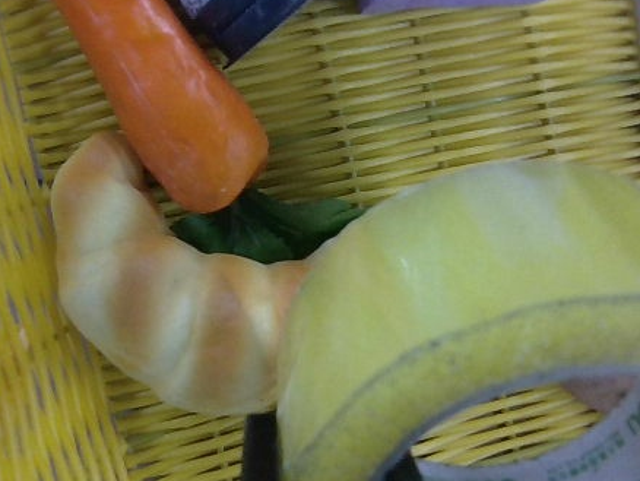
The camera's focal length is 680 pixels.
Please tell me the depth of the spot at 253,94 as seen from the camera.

23.5 centimeters

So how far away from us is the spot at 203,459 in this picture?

24.9 centimeters

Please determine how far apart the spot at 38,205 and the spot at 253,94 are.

8.2 centimeters

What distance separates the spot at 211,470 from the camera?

25.1 centimeters

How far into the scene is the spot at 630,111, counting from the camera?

26.2 centimeters

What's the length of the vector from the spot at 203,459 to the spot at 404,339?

15.6 centimeters

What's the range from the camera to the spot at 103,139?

21.1 centimeters

